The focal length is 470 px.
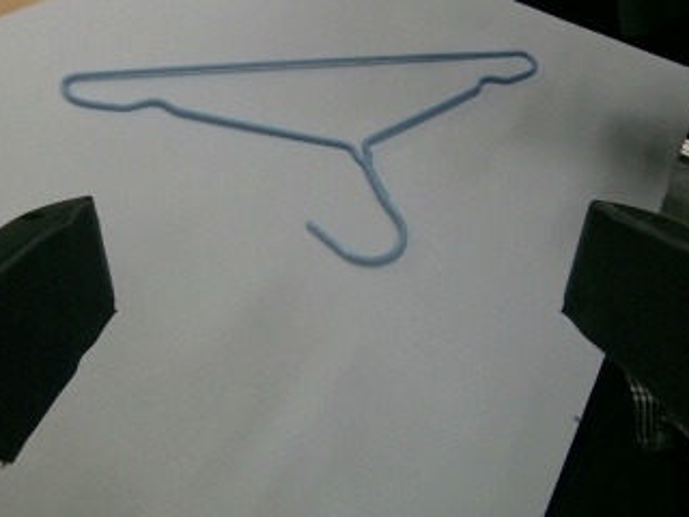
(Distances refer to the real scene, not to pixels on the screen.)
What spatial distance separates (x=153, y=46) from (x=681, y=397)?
0.411m

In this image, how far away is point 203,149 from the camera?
311mm

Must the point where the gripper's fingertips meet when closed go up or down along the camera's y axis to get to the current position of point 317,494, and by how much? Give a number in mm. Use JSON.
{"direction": "down", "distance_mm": 106}

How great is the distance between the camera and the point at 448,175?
33.2 centimetres

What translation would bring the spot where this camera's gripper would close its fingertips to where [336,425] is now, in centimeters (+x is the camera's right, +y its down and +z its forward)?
(-0.1, 8.3, 11.1)

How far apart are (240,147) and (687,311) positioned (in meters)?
0.287

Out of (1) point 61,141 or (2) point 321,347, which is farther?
(1) point 61,141

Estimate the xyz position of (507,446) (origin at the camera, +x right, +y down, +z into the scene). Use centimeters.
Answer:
(7.7, 8.9, 22.6)

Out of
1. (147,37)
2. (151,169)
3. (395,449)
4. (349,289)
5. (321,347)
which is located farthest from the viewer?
(147,37)

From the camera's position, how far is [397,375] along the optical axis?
0.238m

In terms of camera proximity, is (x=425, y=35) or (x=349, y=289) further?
(x=425, y=35)

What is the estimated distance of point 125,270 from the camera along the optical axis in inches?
9.78

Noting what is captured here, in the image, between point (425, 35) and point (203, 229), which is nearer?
point (203, 229)

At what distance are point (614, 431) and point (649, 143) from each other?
0.253 m

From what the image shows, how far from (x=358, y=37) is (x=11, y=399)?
0.421 meters

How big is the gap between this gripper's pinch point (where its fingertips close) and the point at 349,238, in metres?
0.178

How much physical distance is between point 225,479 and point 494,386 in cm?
13.9

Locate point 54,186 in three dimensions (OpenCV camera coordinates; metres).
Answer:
(-0.178, -0.044, 0.274)

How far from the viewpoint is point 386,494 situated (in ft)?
0.671

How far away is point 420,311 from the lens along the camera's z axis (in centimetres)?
26.4

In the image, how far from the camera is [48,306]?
0.229 feet

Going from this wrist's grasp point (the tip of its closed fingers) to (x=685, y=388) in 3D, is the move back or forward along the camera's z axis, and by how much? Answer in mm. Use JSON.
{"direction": "back", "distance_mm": 36}

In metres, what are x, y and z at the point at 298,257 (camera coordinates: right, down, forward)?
(-0.027, -0.001, 0.271)

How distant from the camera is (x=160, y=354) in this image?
0.735 ft

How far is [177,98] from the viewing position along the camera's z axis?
0.338 metres

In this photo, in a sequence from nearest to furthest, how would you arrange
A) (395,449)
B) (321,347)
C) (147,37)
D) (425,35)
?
1. (395,449)
2. (321,347)
3. (147,37)
4. (425,35)
